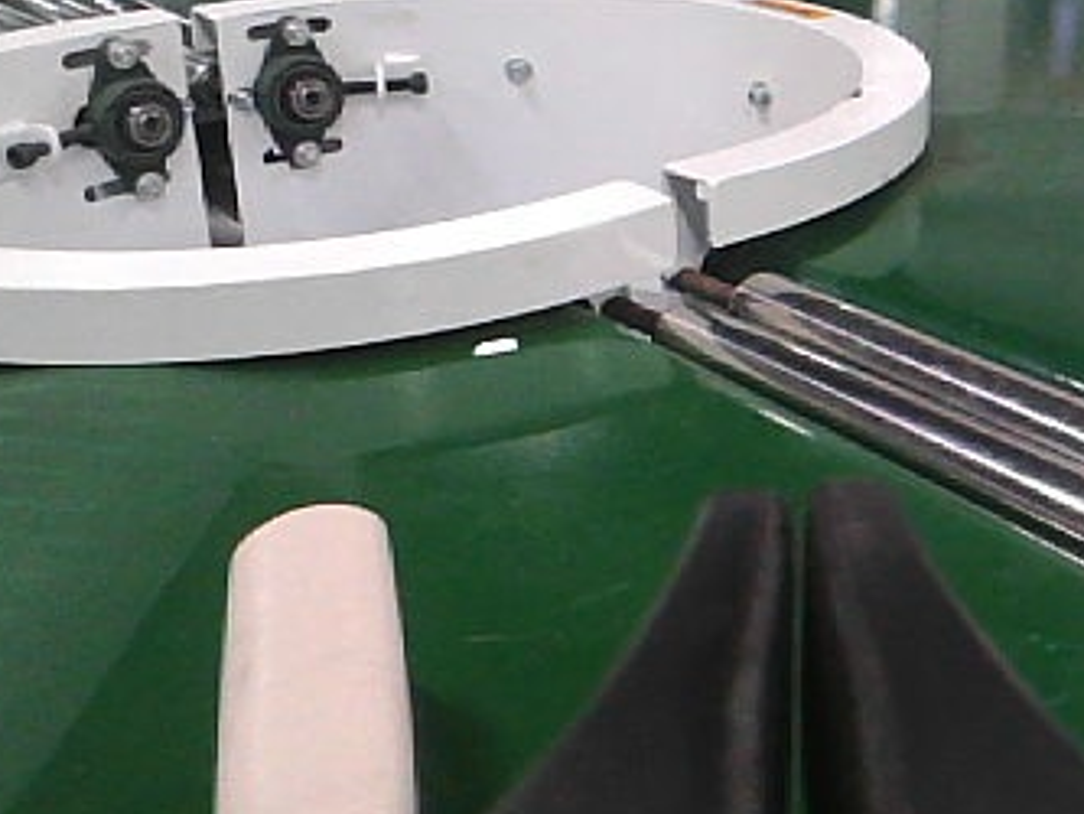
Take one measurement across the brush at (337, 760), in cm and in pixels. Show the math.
Physical size ~ 4.1 cm
Opposite edges: (216, 760), (415, 760)
Size in the image = 415 - 216 = 199 px
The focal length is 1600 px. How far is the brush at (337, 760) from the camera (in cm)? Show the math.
Depth = focal length * physical size / size in the image = 1600 * 4.1 / 199 = 33.0 cm
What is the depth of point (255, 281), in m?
0.612
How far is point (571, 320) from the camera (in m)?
0.667
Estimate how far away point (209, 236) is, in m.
1.112
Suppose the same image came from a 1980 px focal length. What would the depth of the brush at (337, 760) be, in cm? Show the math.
Depth = focal length * physical size / size in the image = 1980 * 4.1 / 199 = 40.8 cm
